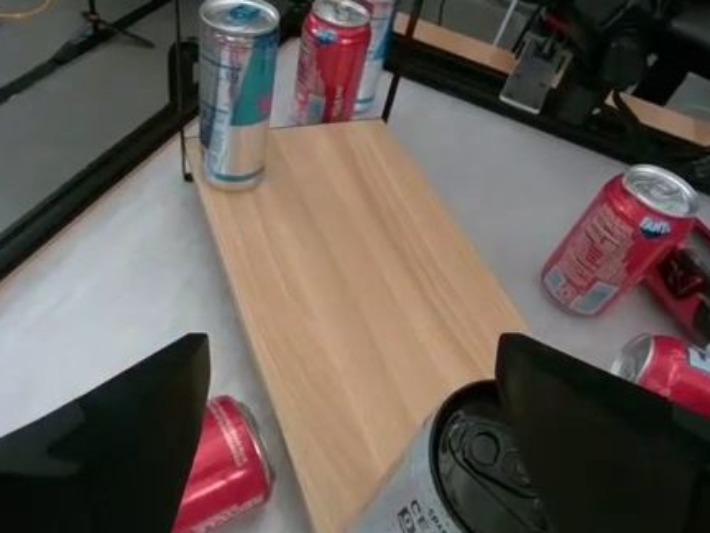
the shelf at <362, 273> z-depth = 397 mm.
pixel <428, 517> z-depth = 148 mm.
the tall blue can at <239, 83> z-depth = 347 mm.
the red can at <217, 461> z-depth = 268 mm.
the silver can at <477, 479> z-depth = 150 mm.
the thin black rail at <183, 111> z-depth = 520 mm.
